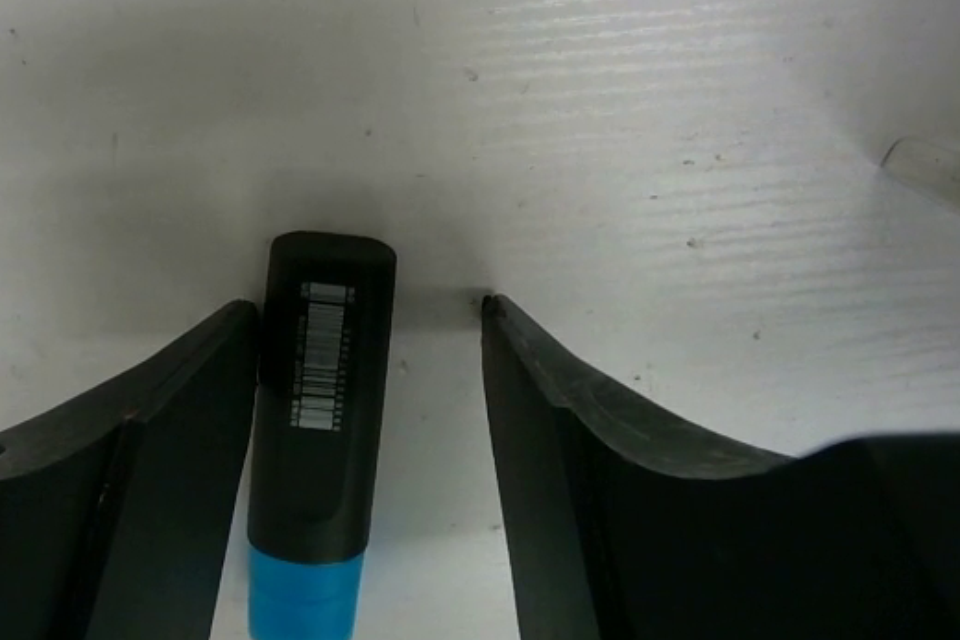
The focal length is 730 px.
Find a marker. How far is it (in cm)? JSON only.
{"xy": [331, 283], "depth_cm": 13.2}
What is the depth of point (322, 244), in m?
0.136
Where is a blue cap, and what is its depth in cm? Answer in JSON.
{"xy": [303, 605], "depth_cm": 14.4}
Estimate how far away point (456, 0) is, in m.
0.124
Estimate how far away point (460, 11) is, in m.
0.124
